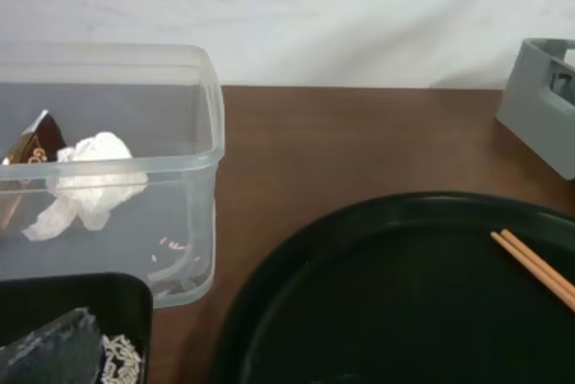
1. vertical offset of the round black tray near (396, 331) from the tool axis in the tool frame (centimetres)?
down 16.6
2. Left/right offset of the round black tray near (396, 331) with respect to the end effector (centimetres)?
right 3.3
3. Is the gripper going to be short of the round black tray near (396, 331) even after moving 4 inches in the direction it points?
yes
